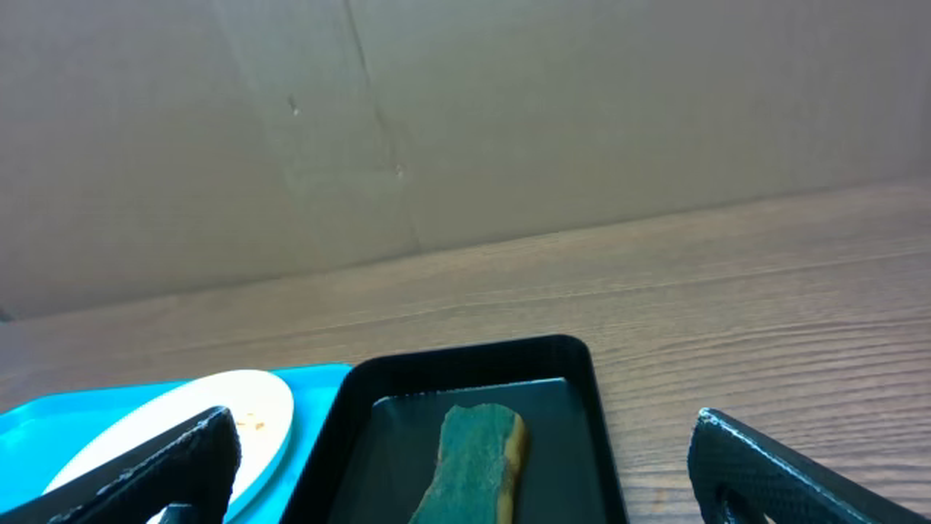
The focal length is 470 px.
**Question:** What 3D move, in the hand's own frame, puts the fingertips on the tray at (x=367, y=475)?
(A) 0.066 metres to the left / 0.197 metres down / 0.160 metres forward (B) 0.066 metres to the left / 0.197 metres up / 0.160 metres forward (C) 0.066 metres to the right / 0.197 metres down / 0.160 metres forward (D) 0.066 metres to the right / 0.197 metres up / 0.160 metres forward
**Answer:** (A) 0.066 metres to the left / 0.197 metres down / 0.160 metres forward

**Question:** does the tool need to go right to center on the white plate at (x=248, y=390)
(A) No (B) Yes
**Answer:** (A) No

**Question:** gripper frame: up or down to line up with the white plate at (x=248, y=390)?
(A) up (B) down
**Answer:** (B) down

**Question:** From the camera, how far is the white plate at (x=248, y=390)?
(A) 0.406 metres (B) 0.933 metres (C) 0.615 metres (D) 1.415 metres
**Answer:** (A) 0.406 metres

